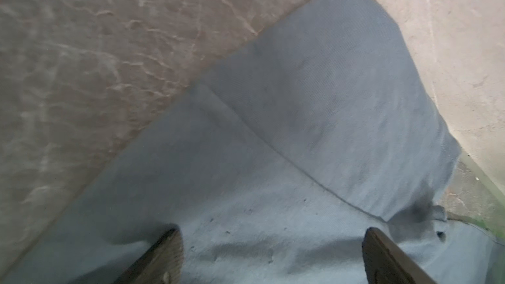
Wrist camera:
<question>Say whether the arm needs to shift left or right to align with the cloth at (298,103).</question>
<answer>right</answer>
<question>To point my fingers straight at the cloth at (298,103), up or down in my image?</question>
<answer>up</answer>
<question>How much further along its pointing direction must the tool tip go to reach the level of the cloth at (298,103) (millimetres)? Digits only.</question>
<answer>52</answer>
